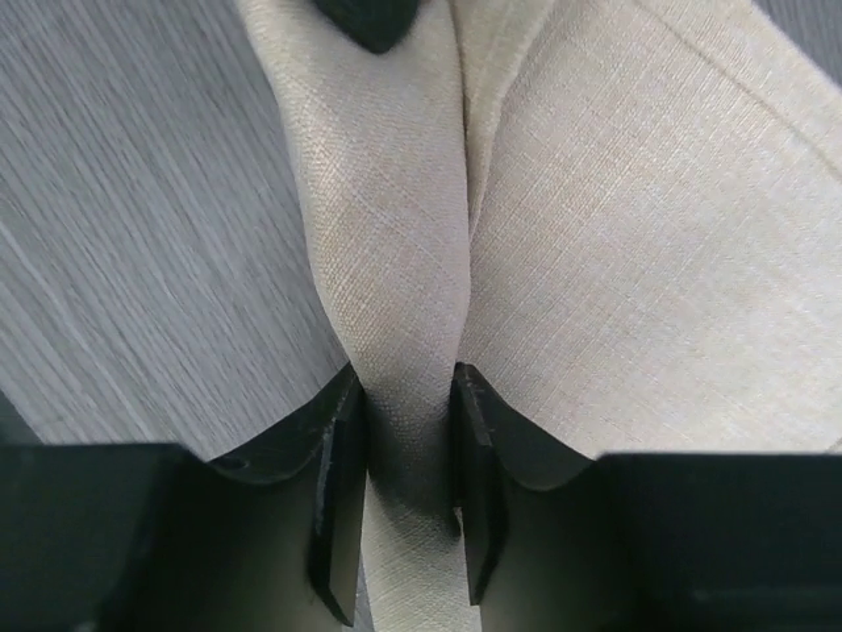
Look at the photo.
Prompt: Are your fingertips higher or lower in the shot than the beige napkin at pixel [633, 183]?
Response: lower

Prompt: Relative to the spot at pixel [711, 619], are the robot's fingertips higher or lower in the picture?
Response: higher

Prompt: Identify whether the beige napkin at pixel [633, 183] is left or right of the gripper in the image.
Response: right

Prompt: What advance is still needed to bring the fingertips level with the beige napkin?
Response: 1.6 in

